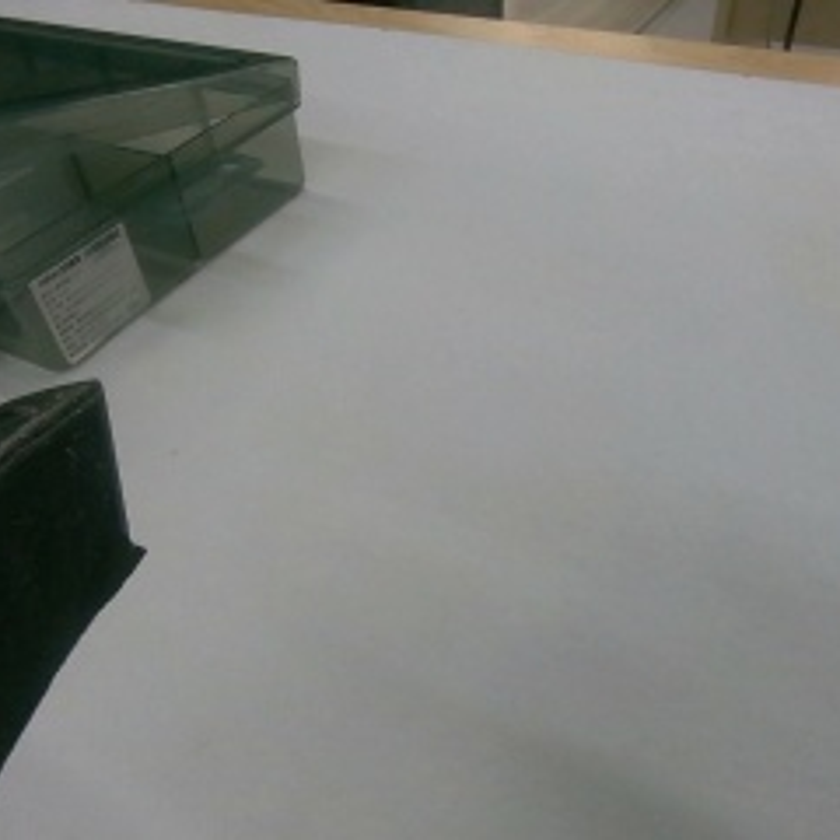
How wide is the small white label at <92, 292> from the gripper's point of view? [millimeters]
Around 32 millimeters across.
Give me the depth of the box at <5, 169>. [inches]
The box at <5, 169> sits about 9.5 inches away.
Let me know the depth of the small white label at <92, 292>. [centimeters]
Maybe 22.5 centimeters.
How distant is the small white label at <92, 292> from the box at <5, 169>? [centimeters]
~5.8 centimeters
